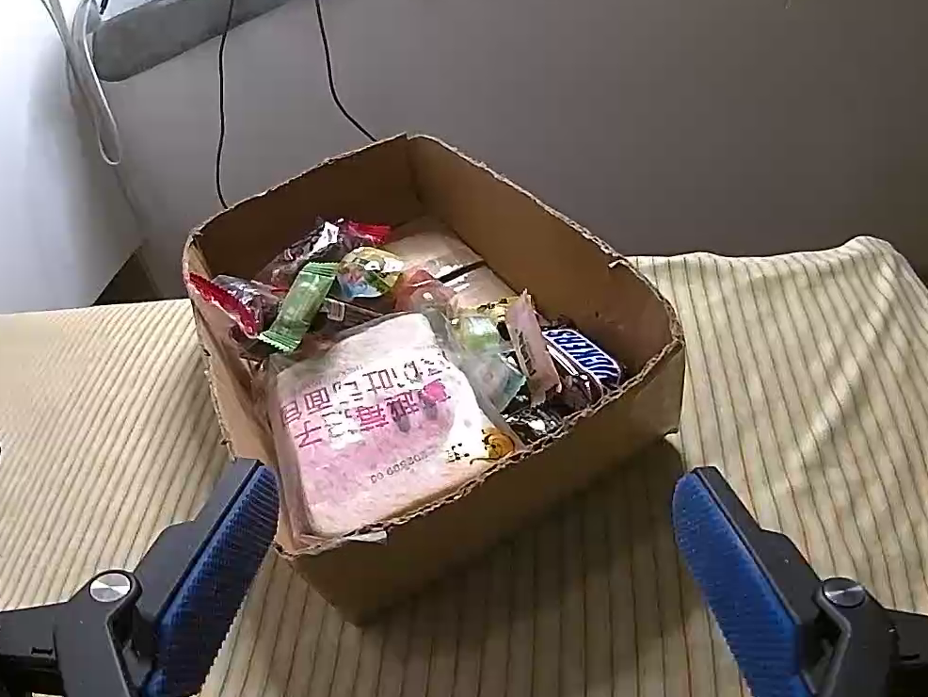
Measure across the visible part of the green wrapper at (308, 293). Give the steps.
Actual size ≈ 4.7 cm
Edge pixels: (274, 348), (328, 262)
Size in pixels = √((328 - 274)² + (348 - 262)²) = 102 px
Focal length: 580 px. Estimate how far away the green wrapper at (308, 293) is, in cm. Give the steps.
Distance from the camera = focal length · actual size / size in pixels = 580 · 4.7 / 102 = 26.7 cm
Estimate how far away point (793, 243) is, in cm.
64.5
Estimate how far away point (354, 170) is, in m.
0.37
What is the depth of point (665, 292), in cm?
30.9
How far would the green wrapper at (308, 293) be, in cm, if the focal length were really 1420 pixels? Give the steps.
Distance from the camera = focal length · actual size / size in pixels = 1420 · 4.7 / 102 = 65.4 cm
